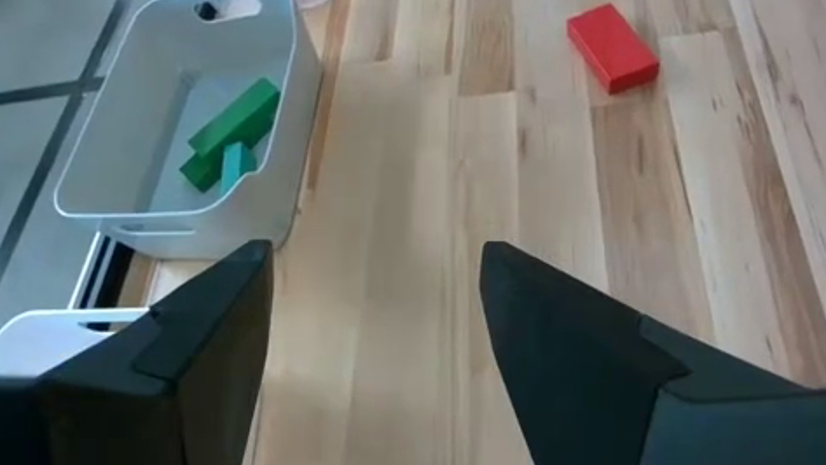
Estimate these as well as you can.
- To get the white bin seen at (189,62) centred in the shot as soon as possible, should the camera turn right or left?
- left
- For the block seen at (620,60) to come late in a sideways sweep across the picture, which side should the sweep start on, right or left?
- left
